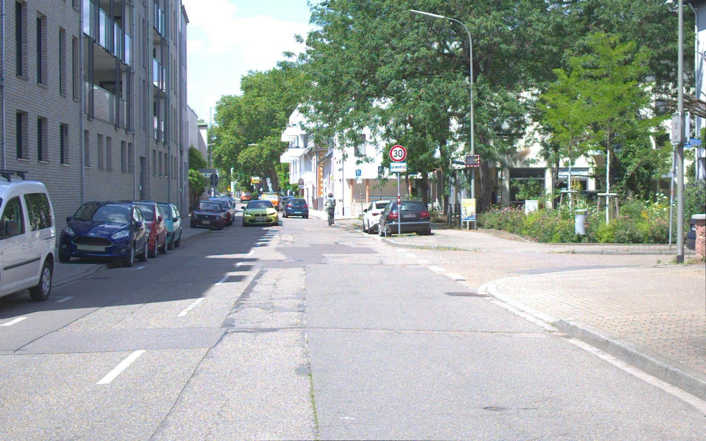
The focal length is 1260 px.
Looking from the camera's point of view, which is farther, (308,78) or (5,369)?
(308,78)

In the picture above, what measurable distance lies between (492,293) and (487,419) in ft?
39.5

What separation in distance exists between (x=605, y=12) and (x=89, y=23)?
30.7 m

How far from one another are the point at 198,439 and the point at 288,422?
2.46 ft

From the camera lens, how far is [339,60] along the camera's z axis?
55.9 metres

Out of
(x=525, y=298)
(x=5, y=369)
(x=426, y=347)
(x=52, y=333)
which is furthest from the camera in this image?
(x=525, y=298)

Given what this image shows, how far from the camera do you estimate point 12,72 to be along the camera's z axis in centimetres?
3035

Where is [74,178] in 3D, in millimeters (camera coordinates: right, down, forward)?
(-8383, -1141, 38270)

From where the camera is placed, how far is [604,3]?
56838 millimetres

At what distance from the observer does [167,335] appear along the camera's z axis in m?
14.0

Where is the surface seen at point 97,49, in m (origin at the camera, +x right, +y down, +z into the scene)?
(-9.45, -6.19, 47.09)

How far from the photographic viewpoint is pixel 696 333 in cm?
1309

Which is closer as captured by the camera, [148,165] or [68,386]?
[68,386]

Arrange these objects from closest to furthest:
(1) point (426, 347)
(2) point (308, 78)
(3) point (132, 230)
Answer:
(1) point (426, 347) → (3) point (132, 230) → (2) point (308, 78)

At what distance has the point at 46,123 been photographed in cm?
3427

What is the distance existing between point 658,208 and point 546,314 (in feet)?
89.9

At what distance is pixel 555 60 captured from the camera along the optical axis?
54094 millimetres

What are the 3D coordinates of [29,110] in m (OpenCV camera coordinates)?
(-8.30, -2.71, 32.59)

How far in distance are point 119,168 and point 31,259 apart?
31.2 m

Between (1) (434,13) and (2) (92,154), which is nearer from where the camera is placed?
(2) (92,154)

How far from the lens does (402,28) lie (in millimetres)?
53496

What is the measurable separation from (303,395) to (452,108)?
43061 mm

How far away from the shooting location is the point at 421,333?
1450 cm
